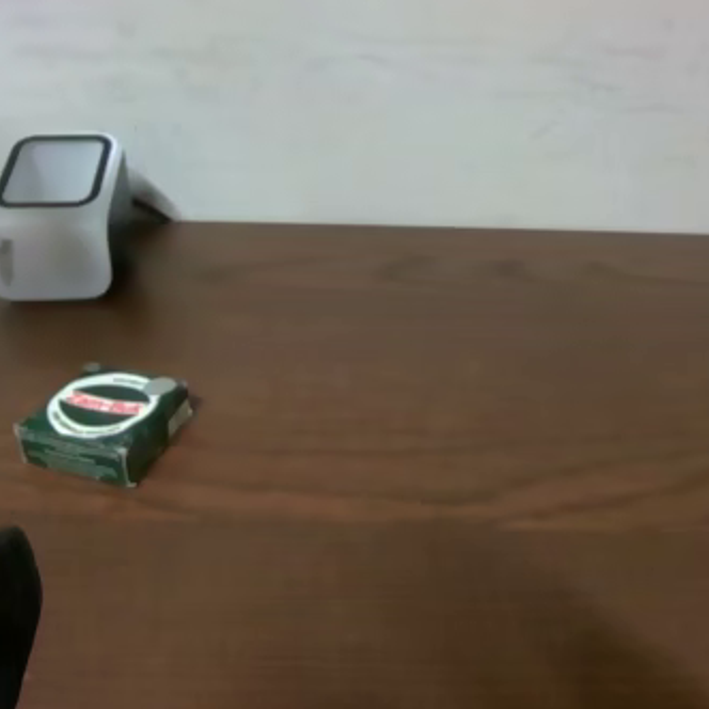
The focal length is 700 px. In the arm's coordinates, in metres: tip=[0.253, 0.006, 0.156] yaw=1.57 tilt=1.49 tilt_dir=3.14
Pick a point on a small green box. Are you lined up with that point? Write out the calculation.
Small green box: at (99, 432)
Going straight down, the gripper lands: below the picture
Error right in the picture ≈ -0.134 m
Error up in the picture ≈ 0.196 m
Picture right, in the arm's axes = (cos(yaw), sin(yaw)) = (cos(1.57), sin(1.57)) = (0.001, 1.000)
Picture up, in the arm's axes = (-sin(yaw), cos(yaw)) = (-1.000, 0.001)
Move = error right × picture right + error up × picture up = -0.134 × (0.001, 1.000) + 0.196 × (-1.000, 0.001) = (-0.196, -0.134) m
Target = tip + move = (0.253, 0.006) + (-0.196, -0.134) = (0.057, -0.128) m
Distance to move = √((-0.196)² + (-0.134)²) = 0.237 m
Lined up (within 0.02 m)? 0.237 ≥ 0.02, so no
